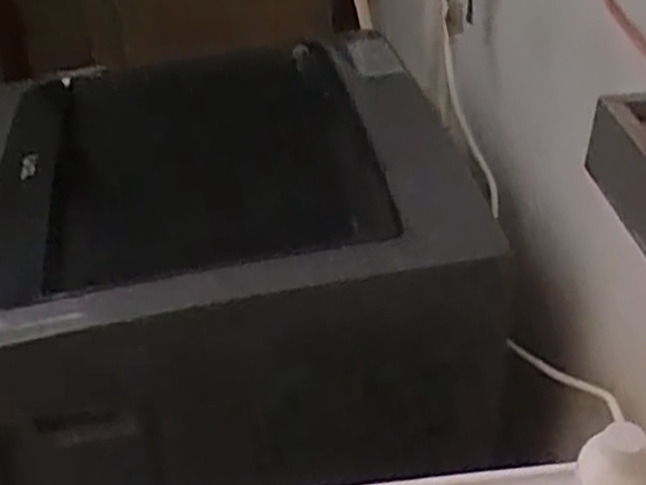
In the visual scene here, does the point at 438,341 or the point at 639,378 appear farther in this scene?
the point at 438,341

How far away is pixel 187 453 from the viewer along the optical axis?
806 millimetres

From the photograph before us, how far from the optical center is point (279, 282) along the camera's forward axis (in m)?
0.741

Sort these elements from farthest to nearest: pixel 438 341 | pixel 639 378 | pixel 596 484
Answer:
1. pixel 438 341
2. pixel 639 378
3. pixel 596 484

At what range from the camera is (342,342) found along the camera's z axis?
0.786 m

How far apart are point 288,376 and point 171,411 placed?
110 millimetres

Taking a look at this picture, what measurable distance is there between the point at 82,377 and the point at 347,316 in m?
0.236

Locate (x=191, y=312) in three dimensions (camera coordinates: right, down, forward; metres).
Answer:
(-0.111, 0.060, 0.726)

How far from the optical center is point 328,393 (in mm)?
808

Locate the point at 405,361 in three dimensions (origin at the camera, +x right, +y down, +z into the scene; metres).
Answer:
(0.080, 0.115, 0.813)

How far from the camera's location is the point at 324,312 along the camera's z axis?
762 millimetres

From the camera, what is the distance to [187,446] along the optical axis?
80.1 cm

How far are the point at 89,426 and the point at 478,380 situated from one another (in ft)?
1.209

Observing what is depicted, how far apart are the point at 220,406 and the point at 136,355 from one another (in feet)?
0.320

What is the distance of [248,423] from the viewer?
80.1cm

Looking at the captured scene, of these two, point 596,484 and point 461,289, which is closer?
point 596,484

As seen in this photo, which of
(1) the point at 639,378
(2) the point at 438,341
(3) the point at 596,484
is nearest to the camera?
(3) the point at 596,484

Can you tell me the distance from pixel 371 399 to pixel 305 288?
5.74 inches

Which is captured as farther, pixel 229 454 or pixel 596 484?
pixel 229 454

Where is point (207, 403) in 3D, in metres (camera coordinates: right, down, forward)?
(-0.106, 0.148, 0.779)

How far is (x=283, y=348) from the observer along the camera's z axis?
77.4 centimetres

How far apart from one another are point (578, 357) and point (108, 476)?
454 millimetres

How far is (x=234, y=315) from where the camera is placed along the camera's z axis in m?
0.738
